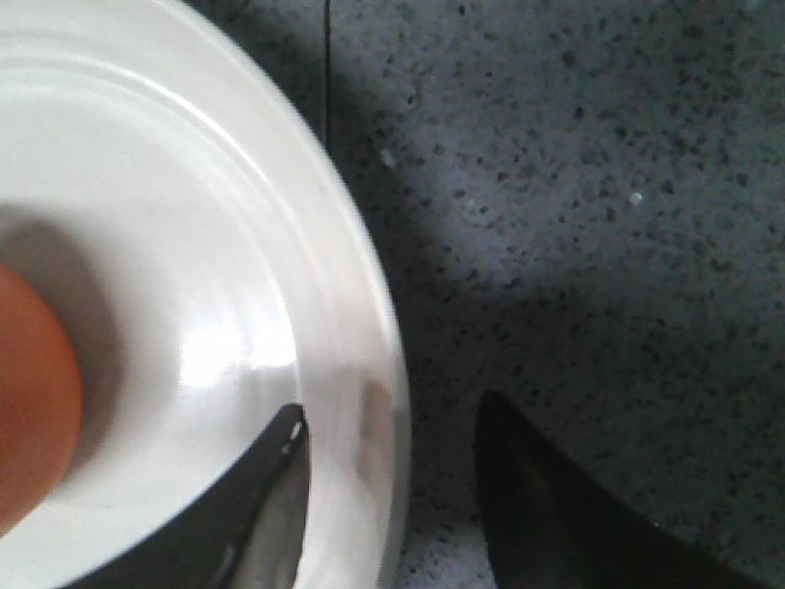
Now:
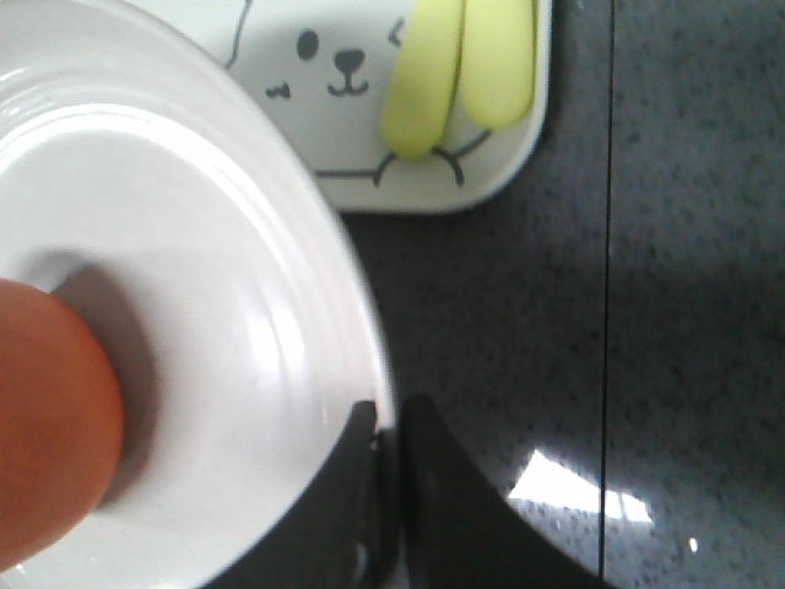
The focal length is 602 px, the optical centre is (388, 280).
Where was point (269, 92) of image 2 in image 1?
out of view
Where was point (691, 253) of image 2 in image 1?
out of view
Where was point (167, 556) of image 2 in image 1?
out of view
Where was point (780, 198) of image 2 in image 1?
out of view
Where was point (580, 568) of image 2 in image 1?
on the gripper
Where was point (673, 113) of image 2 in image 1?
out of view
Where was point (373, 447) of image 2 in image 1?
on the gripper
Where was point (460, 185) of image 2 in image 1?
out of view
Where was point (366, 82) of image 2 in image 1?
out of view
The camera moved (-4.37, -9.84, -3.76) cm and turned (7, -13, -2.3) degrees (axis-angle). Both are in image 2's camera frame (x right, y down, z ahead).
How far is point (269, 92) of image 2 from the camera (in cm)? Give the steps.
In image 1: out of view, so can't triangulate
Depth by eye ≈ 23.0 cm
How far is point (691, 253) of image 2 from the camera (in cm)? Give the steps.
In image 1: out of view, so can't triangulate
Depth by eye ≈ 17.6 cm
